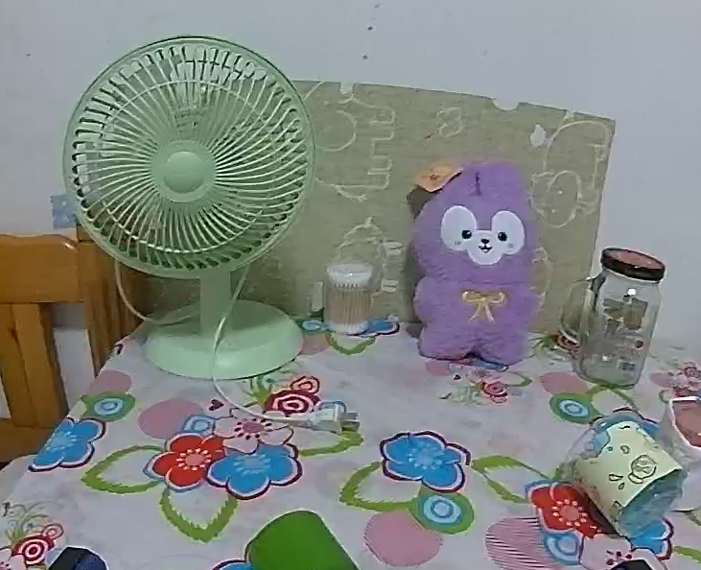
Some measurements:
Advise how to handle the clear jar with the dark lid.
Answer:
Grip gently and keep it upright.
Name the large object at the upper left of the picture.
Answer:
It is a pale green electric fan on a round base.
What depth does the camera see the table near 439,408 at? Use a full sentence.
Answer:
Measured from the camera, the table near 439,408 is 21.2 inches away.
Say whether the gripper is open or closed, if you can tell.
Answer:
The gripper's state can't be clearly told from this picture.
